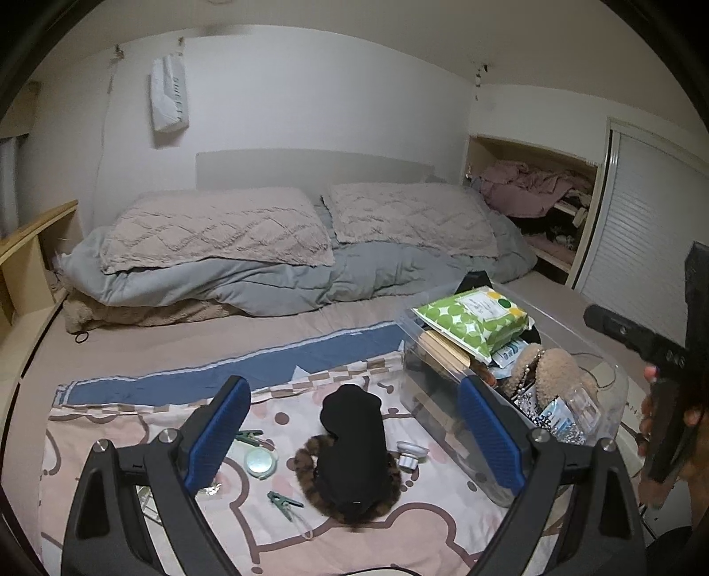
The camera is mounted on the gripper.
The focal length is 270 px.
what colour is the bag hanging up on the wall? the hanging bag is white.
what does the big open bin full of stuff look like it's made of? it looks like it's made of clear plastic.
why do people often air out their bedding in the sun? sunlight and fresh air help dry out moisture and get rid of musty smells.
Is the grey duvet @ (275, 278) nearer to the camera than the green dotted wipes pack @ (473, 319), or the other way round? green dotted wipes pack
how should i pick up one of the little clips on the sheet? pinch it gently from the sides
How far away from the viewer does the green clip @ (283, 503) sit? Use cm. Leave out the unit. 29.4
